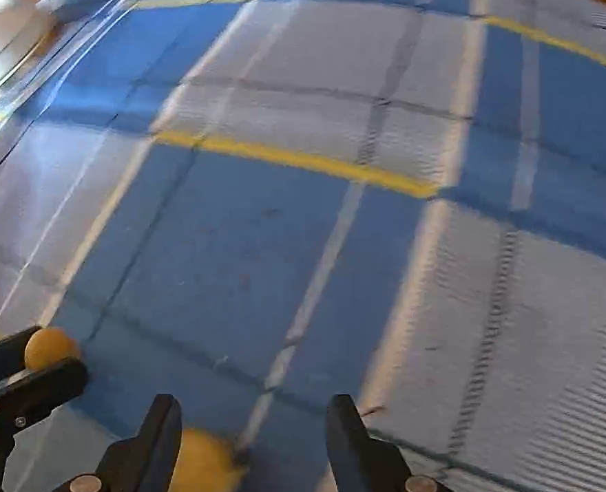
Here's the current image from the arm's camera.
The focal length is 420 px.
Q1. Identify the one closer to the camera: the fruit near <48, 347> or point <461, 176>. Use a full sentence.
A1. Of the fruit near <48, 347> and point <461, 176>, the one in front from the camera's view is the fruit near <48, 347>.

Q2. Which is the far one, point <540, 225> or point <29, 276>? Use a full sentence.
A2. In this photo, of point <540, 225> and point <29, 276>, the more distant one is point <29, 276>.

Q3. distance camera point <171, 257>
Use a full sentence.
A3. Point <171, 257> lies at roughly 202 mm from the camera.

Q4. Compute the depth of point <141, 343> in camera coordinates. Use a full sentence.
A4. From where the picture was taken, point <141, 343> is about 183 mm away.

